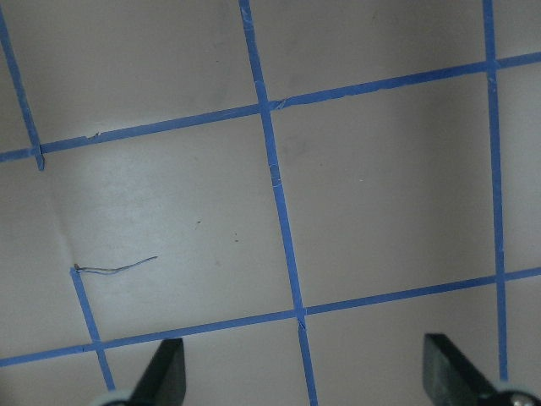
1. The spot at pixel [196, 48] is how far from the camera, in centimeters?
39.7 cm
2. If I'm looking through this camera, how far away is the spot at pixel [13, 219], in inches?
17.2 in
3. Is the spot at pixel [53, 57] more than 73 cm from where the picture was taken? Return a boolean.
false
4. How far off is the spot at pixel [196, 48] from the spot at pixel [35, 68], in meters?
0.167 m
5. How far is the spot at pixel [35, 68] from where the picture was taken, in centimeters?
40.0 cm
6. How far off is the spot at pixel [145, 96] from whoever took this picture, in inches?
16.0 in
